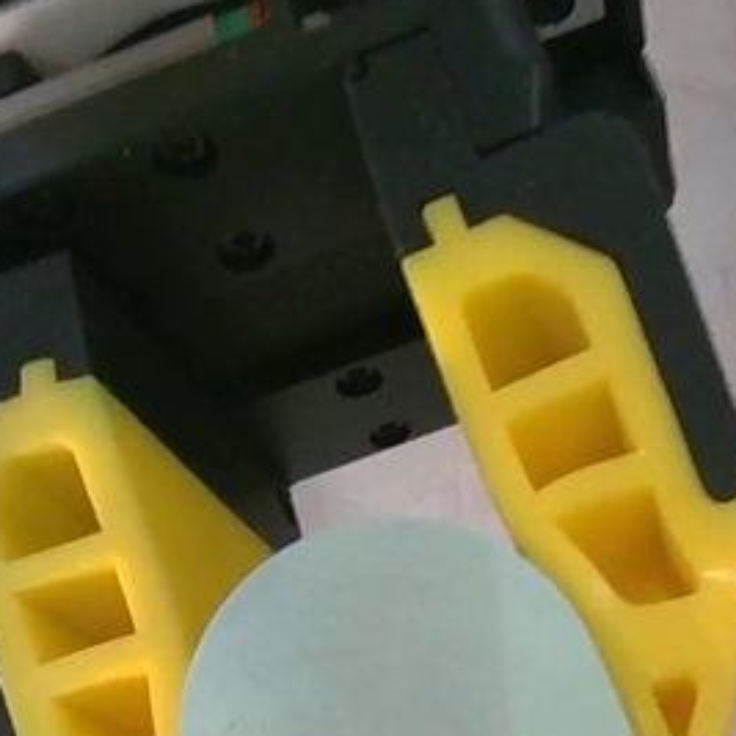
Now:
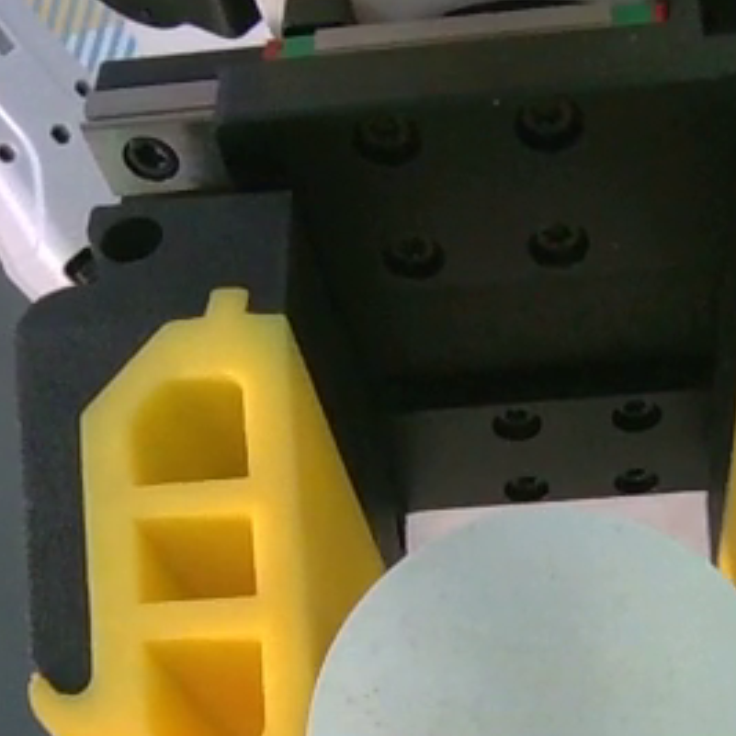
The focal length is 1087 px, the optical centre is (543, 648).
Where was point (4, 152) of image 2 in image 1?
out of view
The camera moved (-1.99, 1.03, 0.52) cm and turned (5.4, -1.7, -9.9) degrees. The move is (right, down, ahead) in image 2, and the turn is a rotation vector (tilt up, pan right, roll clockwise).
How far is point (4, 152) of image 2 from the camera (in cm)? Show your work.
Same point in image 1: out of view, so can't triangulate
Estimated depth: about 33.1 cm
